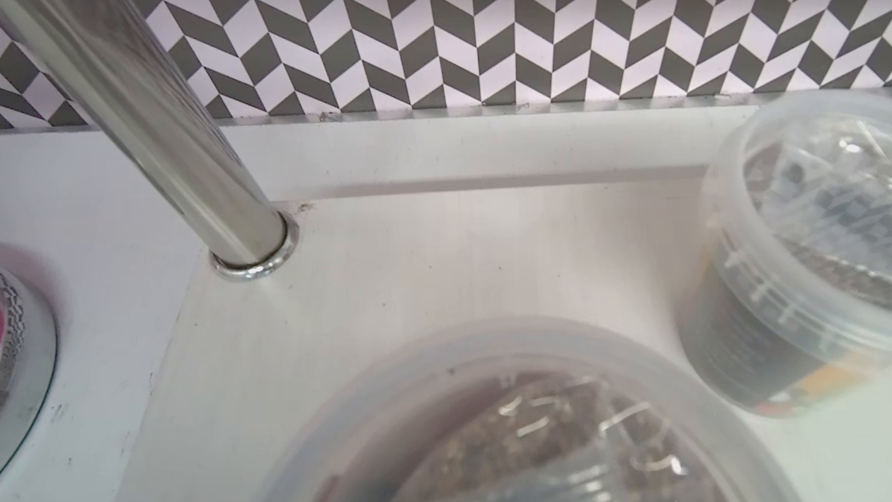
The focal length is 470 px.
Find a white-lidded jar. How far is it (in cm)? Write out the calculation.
Pixel: (877, 236)
Edges: (804, 93), (890, 364)
Size in the image = √((890 − 804)² + (364 − 93)²) = 284 px
Real size ≈ 6.7 cm
Distance = focal length × real size ÷ size in the image = 470 × 6.7 ÷ 284 = 11.1 cm
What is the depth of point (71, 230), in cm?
26.7
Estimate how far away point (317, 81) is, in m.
0.323
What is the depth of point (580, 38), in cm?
31.3
